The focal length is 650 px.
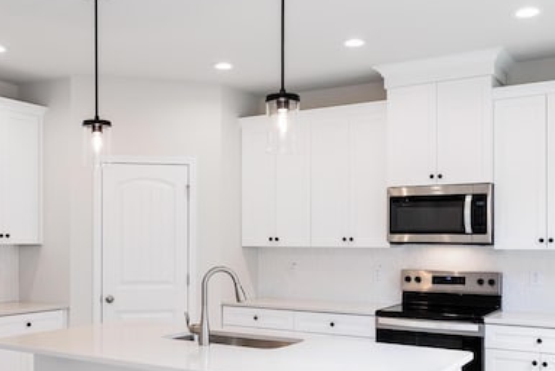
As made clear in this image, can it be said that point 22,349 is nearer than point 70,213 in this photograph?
Yes

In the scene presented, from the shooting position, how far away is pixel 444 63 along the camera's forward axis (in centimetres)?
453

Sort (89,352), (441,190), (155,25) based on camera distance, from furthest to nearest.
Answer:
(441,190) → (155,25) → (89,352)

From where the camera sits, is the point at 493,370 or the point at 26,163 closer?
the point at 493,370

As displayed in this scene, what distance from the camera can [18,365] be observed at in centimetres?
448

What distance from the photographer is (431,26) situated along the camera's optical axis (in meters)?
3.93

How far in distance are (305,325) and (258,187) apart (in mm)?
1243

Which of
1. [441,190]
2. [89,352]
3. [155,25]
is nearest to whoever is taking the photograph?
[89,352]

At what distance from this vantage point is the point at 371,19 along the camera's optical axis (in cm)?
381

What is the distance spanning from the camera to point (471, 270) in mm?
4759

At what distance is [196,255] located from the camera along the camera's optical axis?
16.6 ft

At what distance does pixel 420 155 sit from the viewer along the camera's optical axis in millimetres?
4640

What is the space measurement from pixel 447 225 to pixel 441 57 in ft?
3.70

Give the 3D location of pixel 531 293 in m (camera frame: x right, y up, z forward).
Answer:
(1.75, -0.75, 4.56)

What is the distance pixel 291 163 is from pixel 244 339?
2249 millimetres

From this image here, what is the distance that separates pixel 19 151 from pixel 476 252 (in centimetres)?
350

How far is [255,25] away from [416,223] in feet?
5.85

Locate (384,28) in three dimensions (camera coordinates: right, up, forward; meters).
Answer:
(0.63, 0.92, 3.97)

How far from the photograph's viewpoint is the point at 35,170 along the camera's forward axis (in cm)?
503

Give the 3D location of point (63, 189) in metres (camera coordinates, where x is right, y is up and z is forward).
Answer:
(-1.66, -0.03, 4.95)

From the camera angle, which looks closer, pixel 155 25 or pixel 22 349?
pixel 22 349

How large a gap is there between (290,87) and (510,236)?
7.05 feet

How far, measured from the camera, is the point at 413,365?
2.55 m
